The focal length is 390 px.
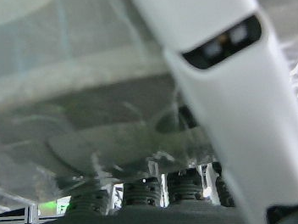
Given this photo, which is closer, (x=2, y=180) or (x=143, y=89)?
(x=143, y=89)

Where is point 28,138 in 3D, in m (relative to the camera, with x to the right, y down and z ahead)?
(-0.032, 0.007, 0.104)

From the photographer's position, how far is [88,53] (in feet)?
0.291

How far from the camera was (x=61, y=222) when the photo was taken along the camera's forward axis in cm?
9.3

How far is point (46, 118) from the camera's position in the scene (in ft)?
0.317

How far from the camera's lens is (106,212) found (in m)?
0.130

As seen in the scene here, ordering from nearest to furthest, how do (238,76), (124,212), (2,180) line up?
(238,76)
(124,212)
(2,180)

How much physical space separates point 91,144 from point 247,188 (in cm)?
4.9

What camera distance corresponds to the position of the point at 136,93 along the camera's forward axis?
0.090 m

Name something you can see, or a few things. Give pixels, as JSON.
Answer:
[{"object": "film", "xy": [37, 13]}]

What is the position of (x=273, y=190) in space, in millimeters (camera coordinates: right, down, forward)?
(23, 14, 74)

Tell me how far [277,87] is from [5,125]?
0.065m

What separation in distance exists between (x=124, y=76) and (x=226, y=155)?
27 millimetres

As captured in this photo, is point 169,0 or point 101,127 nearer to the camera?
point 169,0

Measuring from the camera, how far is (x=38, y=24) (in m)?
0.096

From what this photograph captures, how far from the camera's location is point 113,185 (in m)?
0.142

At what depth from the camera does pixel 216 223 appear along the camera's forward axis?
3.52 inches
